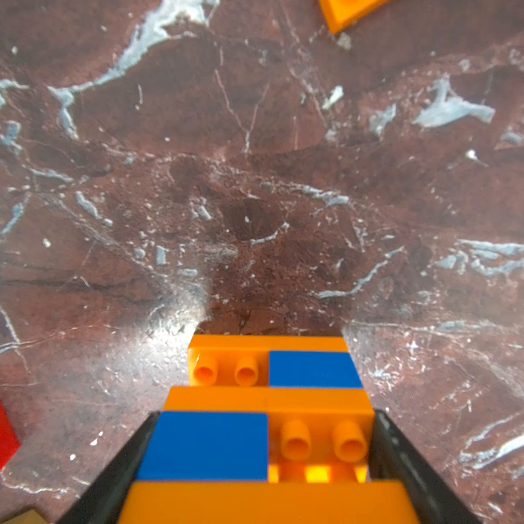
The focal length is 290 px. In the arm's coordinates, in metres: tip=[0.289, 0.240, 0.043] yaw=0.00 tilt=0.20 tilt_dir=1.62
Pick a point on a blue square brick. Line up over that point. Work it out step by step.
Blue square brick: at (203, 446)
Going straight down, the gripper lands at: (266, 425)
Gap right in the image ≈ -0.016 m
Gap up in the image ≈ 0.011 m (measured in the arm's xy plane; from this camera angle, the point appears below the landing spot)
Image right, in the arm's axes = (cos(yaw), sin(yaw)) = (cos(0.00), sin(0.00)) = (1.000, 0.000)
Image up, in the arm's axes = (-sin(yaw), cos(yaw)) = (0.000, 1.000)
Move = gap right * image right + gap up * image up = -0.016 * (1.000, 0.000) + 0.011 * (0.000, 1.000) = (-0.016, 0.011) m
New position = tip + move = (0.289, 0.240) + (-0.016, 0.011) = (0.273, 0.251) m
Length of the move = sqrt((-0.016)^2 + 0.011^2) = 0.019 m
Lined up already (within 0.02 m)? 0.019 < 0.02, so yes
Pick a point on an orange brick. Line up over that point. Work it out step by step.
Orange brick: at (226, 359)
Going straight down, the gripper lands at: (266, 425)
Gap right in the image ≈ -0.015 m
Gap up in the image ≈ 0.011 m
Image right, in the arm's axes = (cos(yaw), sin(yaw)) = (cos(0.00), sin(0.00)) = (1.000, 0.000)
Image up, in the arm's axes = (-sin(yaw), cos(yaw)) = (0.000, 1.000)
Move = gap right * image right + gap up * image up = -0.015 * (1.000, 0.000) + 0.011 * (0.000, 1.000) = (-0.015, 0.011) m
New position = tip + move = (0.289, 0.240) + (-0.015, 0.011) = (0.274, 0.251) m
Length of the move = sqrt((-0.015)^2 + 0.011^2) = 0.019 m
Lined up already (within 0.02 m)? 0.019 < 0.02, so yes
